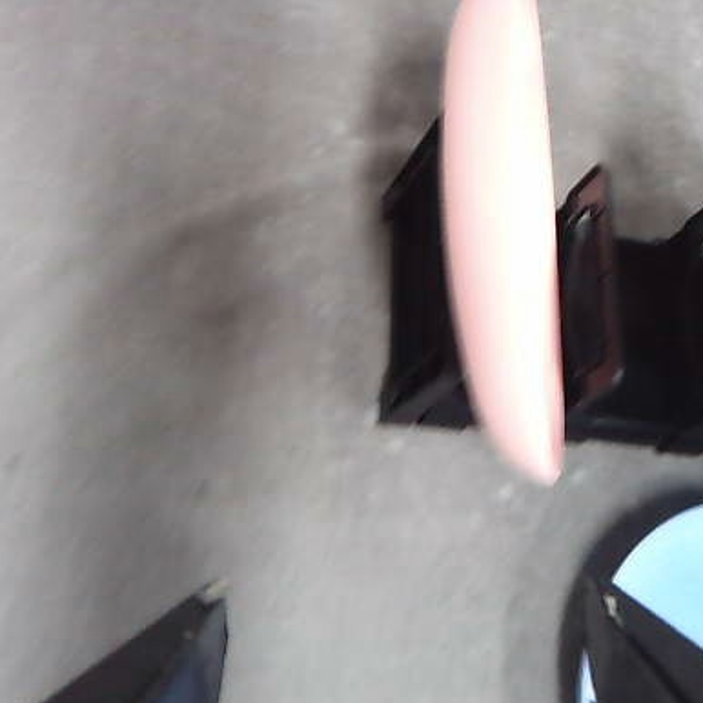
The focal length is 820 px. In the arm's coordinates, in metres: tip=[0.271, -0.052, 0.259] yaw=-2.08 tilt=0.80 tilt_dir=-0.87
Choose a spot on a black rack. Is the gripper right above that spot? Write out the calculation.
Black rack: at (654, 314)
Spot straight below the gripper: (206, 691)
Offset right in the image ≈ 0.216 m
Offset up in the image ≈ 0.192 m
Image right, in the arm's axes = (cos(yaw), sin(yaw)) = (cos(-2.08), sin(-2.08)) = (-0.487, -0.873)
Image up, in the arm's axes = (-sin(yaw), cos(yaw)) = (0.873, -0.487)
Move = offset right × image right + offset up × image up = 0.216 × (-0.487, -0.873) + 0.192 × (0.873, -0.487) = (0.062, -0.282) m
Goal = tip + move = (0.271, -0.052) + (0.062, -0.282) = (0.333, -0.334) m
Distance to move = √(0.062² + (-0.282)²) = 0.289 m
Lined up (within 0.02 m)? 0.289 ≥ 0.02, so no
